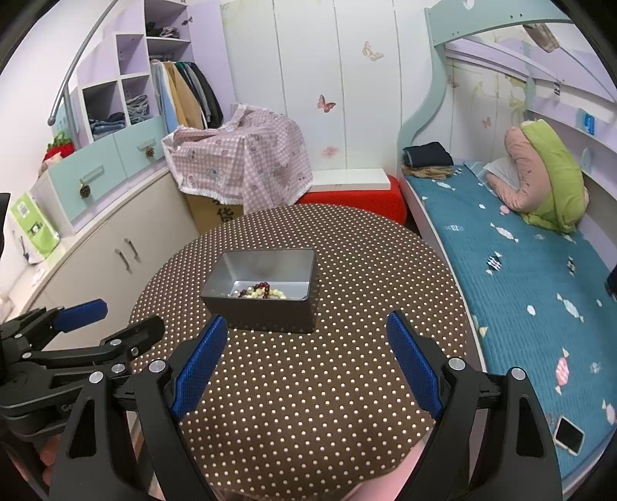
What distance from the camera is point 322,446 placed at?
0.183m

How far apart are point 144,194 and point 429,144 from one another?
5.515ft

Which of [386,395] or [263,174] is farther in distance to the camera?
[263,174]

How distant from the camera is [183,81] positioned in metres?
0.979

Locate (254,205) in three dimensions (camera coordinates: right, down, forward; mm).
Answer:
(-223, -231, 1036)

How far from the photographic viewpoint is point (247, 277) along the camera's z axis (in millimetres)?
379

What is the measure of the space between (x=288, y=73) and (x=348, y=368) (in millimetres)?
1688

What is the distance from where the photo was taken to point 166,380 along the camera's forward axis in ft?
0.209

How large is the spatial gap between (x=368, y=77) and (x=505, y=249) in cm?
130.8

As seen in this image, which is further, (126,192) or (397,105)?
(397,105)

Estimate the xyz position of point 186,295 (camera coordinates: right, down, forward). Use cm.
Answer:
(-20.7, 6.8, 37.9)

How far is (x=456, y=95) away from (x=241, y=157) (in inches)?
59.24

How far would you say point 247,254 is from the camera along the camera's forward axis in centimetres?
34.6

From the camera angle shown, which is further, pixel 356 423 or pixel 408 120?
pixel 408 120

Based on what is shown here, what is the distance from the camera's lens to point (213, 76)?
3.933 ft

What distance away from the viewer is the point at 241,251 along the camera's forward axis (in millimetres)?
345

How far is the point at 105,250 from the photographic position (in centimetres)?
67.1
